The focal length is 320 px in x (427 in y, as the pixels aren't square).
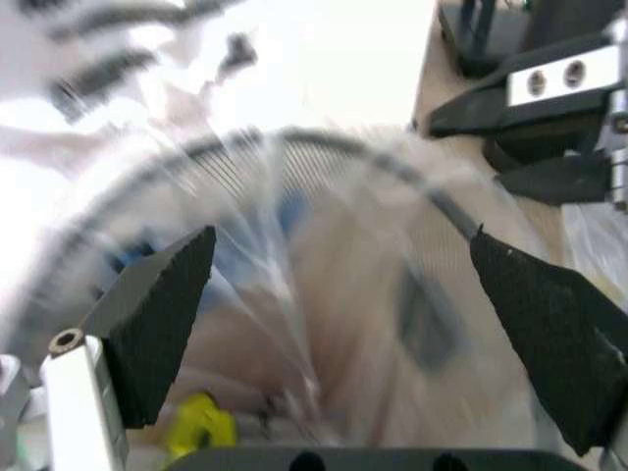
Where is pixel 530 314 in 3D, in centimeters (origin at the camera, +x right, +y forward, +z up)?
(6.5, 9.5, -1.7)

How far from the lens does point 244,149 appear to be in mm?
223

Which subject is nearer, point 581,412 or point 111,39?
point 581,412

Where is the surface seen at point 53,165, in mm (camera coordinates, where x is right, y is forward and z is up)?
(-243, 295, 51)

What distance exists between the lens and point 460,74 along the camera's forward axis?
3.264ft

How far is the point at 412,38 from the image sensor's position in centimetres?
58.8

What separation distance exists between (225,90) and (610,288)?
0.59 metres

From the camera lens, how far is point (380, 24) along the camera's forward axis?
0.52 m

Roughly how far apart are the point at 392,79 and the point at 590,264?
1.283ft

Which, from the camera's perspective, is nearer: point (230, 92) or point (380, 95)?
point (230, 92)

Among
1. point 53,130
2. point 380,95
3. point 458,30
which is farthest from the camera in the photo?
point 458,30

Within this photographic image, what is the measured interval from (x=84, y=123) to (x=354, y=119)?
42.0 cm

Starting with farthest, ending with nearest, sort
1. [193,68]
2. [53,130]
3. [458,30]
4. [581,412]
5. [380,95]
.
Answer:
[458,30] → [380,95] → [193,68] → [53,130] → [581,412]

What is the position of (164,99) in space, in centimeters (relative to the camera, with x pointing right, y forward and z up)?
(-16.8, 35.8, 11.8)

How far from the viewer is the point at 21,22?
25.0 cm

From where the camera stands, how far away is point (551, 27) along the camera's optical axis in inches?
21.14

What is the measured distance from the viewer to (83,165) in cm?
31.7

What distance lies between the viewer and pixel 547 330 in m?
0.09

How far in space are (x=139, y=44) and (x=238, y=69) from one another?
104 millimetres

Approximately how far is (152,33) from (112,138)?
9.3cm

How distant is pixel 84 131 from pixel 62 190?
48 mm

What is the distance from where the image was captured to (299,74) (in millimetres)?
471
